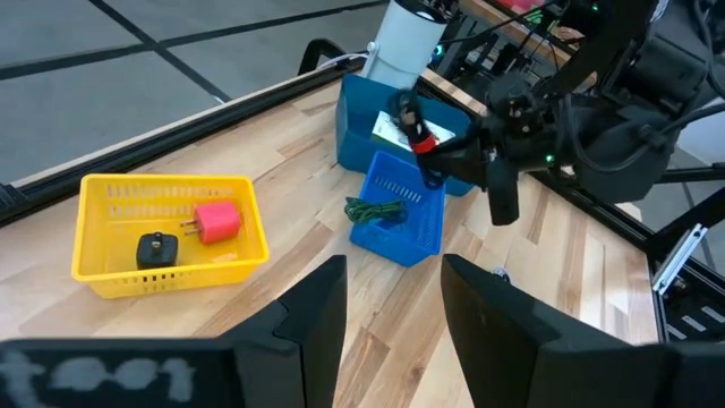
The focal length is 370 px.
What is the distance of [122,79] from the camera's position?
5.648 feet

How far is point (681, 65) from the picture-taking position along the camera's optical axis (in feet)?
1.02

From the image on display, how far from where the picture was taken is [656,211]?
106.13 inches

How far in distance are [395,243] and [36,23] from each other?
2.28 meters

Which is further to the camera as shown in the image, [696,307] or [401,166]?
[696,307]

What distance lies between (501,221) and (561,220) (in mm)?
435

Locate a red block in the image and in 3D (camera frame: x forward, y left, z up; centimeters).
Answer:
(218,221), at (38.2, 15.3, -1.5)

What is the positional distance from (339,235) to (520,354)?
42.2 cm

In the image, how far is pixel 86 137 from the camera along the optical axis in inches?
56.31

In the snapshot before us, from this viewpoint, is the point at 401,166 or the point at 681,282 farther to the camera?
the point at 681,282

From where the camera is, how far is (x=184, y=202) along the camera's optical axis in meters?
0.39

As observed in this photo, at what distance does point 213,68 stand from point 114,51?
0.47m

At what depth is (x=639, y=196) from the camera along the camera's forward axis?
1.008 feet

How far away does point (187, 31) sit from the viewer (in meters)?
2.21

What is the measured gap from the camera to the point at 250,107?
570 millimetres

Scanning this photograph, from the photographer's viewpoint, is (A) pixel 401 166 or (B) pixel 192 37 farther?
(B) pixel 192 37

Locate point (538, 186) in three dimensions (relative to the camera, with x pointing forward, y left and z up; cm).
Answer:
(78.4, -37.2, 4.5)

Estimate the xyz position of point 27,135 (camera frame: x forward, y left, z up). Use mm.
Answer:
(1341, 1245, 266)
